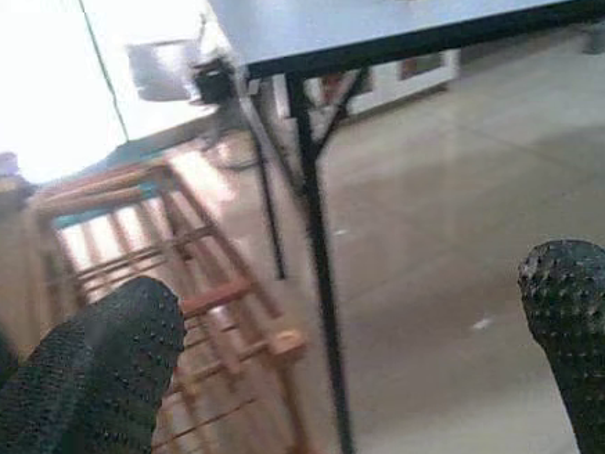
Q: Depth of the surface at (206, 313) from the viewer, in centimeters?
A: Approximately 60.8 centimeters.
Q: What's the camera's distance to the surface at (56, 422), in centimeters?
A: Approximately 6.1 centimeters.
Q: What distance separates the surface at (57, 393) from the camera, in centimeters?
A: Approximately 6.4 centimeters.
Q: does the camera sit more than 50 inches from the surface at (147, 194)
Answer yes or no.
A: No.
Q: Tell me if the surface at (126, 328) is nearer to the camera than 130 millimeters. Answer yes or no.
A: Yes.
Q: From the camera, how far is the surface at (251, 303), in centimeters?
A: Approximately 62.3 centimeters.
